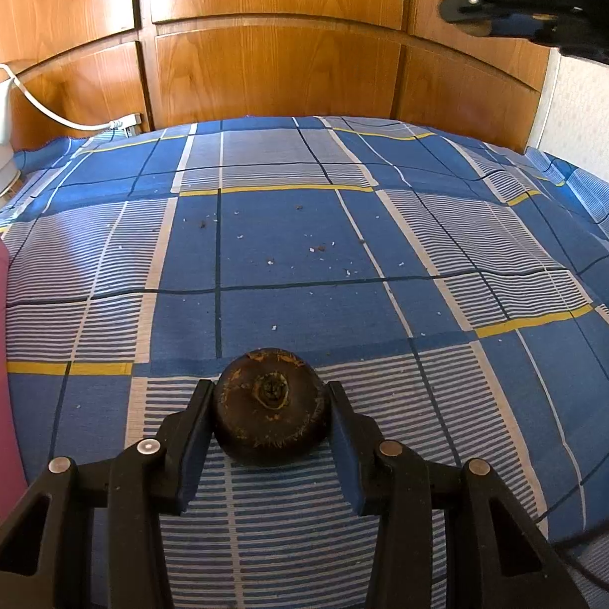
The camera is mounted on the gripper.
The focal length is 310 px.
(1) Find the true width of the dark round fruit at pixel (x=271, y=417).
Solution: 0.040 m
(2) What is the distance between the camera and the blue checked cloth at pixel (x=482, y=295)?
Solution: 0.162 m
